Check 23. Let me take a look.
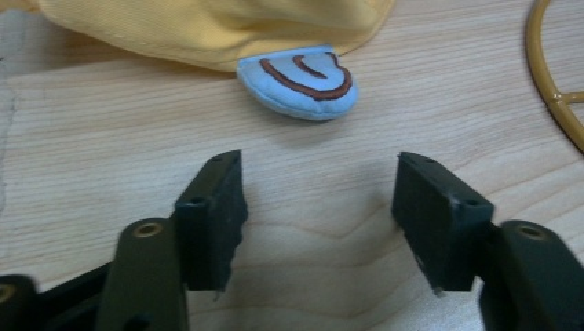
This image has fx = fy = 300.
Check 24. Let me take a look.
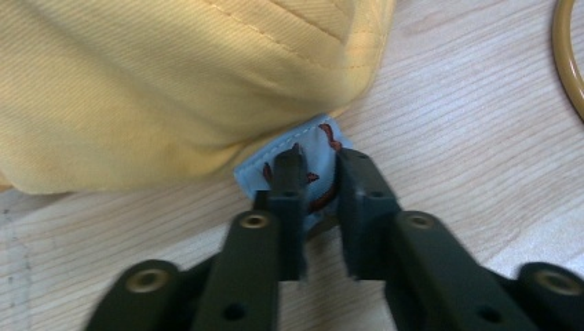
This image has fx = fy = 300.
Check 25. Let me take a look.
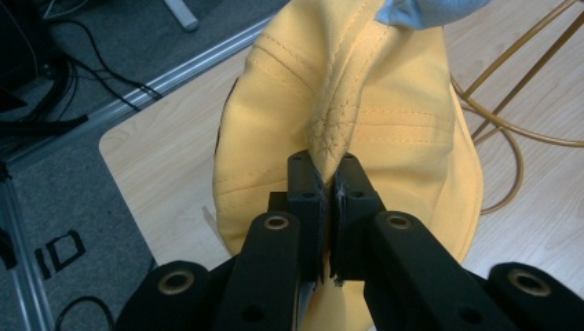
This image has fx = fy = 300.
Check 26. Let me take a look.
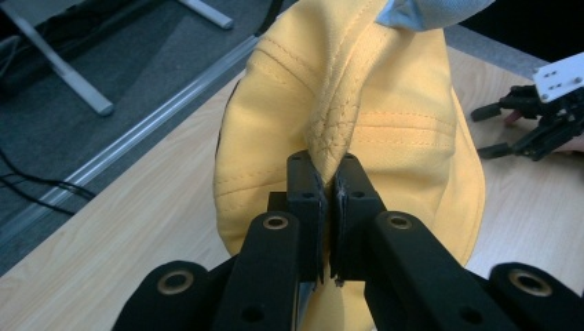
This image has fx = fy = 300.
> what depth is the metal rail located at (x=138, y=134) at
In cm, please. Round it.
124 cm.
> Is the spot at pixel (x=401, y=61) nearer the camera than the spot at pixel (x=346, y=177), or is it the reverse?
The spot at pixel (x=346, y=177).
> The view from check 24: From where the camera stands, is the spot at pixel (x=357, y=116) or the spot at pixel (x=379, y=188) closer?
The spot at pixel (x=379, y=188).
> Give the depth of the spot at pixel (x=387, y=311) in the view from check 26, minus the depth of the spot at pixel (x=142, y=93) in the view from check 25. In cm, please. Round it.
-115 cm.
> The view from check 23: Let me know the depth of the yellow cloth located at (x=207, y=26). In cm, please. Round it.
11 cm.
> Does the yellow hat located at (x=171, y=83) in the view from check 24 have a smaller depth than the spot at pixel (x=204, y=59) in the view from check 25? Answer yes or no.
Yes.
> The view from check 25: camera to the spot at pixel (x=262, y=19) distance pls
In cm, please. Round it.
132 cm.
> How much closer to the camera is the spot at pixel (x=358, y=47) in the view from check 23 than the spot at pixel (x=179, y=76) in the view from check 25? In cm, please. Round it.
110 cm.
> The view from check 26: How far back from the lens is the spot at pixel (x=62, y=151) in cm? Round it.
122 cm.
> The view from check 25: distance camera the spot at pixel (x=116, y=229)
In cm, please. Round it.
102 cm.
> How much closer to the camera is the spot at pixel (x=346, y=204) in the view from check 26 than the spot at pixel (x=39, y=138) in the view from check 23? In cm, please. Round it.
4 cm.
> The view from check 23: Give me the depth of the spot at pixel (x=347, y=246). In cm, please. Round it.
10 cm.
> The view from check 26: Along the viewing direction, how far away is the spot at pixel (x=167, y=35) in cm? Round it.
155 cm.
